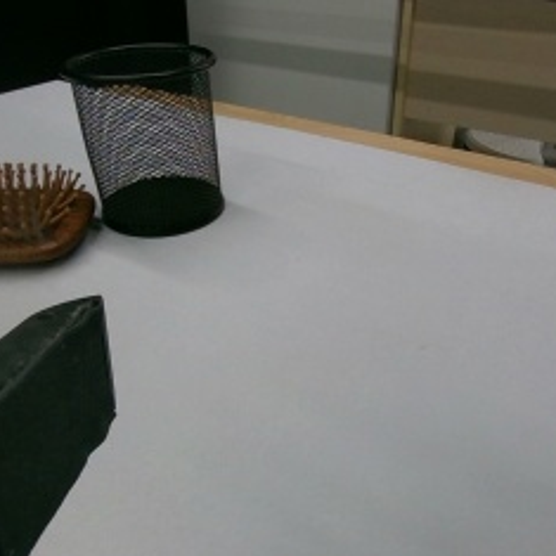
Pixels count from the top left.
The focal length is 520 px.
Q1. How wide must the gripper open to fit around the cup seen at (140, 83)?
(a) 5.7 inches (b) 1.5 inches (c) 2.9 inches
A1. (c)

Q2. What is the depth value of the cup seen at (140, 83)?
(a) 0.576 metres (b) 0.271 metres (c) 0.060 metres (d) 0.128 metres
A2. (b)

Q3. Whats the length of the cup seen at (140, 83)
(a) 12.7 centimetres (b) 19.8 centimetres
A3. (a)

